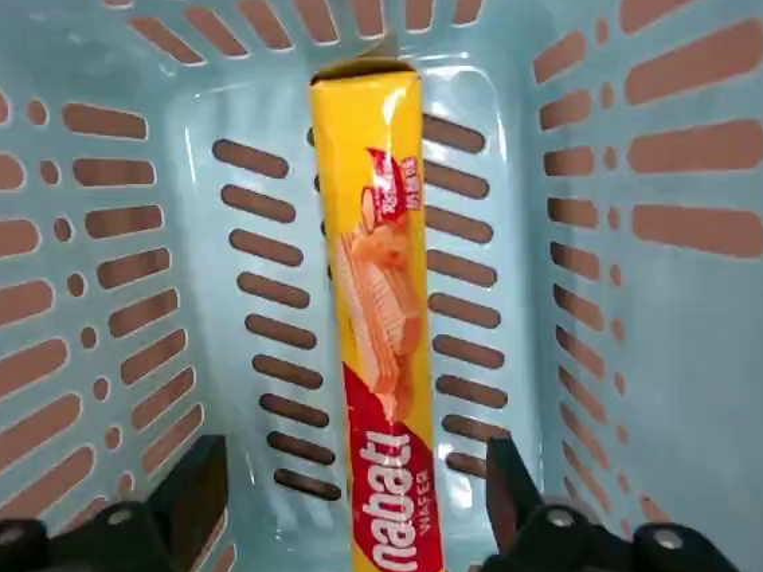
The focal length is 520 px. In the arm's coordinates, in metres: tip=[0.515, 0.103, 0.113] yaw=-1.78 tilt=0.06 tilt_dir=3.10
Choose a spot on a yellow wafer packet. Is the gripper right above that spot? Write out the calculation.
Yellow wafer packet: at (378, 357)
Going straight down, the gripper lands at: (361, 431)
Gap right in the picture ≈ 0.006 m
Gap up in the picture ≈ 0.026 m
Picture right, in the arm's axes = (cos(yaw), sin(yaw)) = (cos(-1.78), sin(-1.78)) = (-0.208, -0.978)
Picture up, in the arm's axes = (-sin(yaw), cos(yaw)) = (0.978, -0.208)
Move = gap right × picture right + gap up × picture up = 0.006 × (-0.208, -0.978) + 0.026 × (0.978, -0.208) = (0.024, -0.011) m
Target = tip + move = (0.515, 0.103) + (0.024, -0.011) = (0.539, 0.092) m
Length of the move = √(0.024² + (-0.011)²) = 0.026 m
Lined up (within 0.02 m)? 0.026 ≥ 0.02, so no
